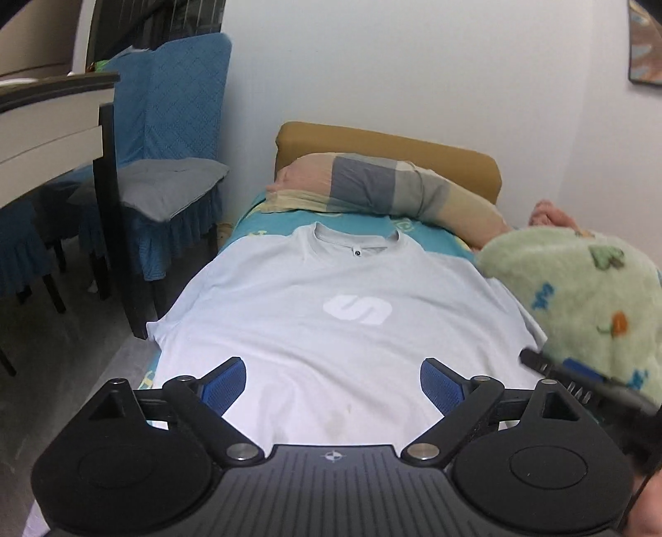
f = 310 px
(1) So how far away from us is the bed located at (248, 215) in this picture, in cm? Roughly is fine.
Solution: 75 cm, roughly.
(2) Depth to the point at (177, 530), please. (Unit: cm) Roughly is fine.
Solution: It's about 3 cm away.
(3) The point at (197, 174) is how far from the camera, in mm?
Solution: I'd estimate 838 mm.
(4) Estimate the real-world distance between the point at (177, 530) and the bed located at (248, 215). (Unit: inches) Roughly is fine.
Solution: Best guess: 30 in.
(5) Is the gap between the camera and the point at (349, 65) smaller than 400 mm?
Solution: Nope.
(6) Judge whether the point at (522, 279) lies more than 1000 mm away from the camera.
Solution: Nope.
